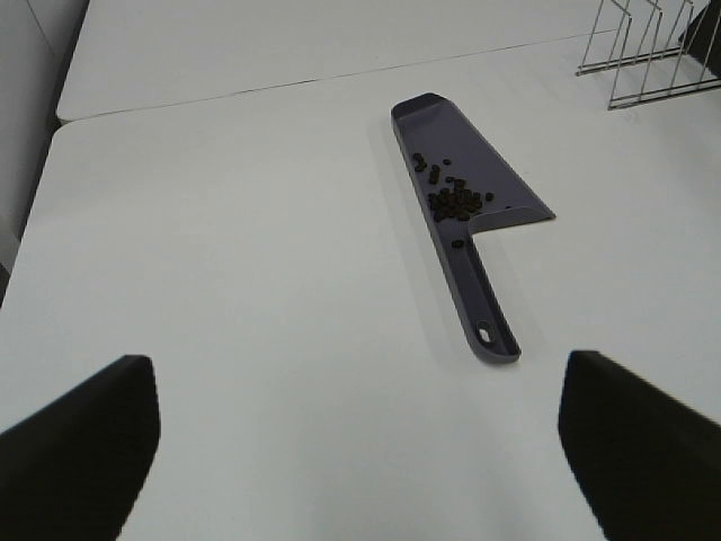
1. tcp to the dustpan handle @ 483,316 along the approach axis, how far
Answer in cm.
around 29.0 cm
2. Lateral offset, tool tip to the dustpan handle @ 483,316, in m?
right by 0.104 m
